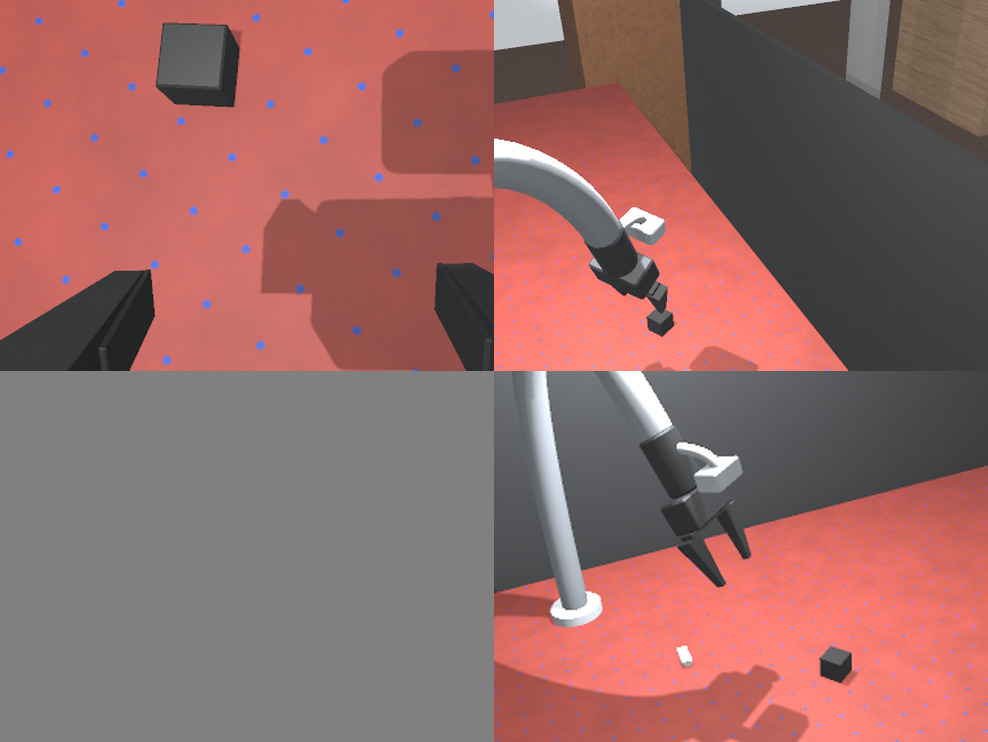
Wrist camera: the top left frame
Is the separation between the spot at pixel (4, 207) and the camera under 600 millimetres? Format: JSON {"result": true}
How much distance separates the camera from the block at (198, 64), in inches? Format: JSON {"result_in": 11.7}
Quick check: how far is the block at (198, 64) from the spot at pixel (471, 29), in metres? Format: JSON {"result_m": 0.146}
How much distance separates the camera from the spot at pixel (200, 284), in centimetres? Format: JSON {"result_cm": 31.5}
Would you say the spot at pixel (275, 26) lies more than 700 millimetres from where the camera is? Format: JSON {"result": false}
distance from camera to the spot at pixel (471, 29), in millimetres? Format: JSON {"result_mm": 308}
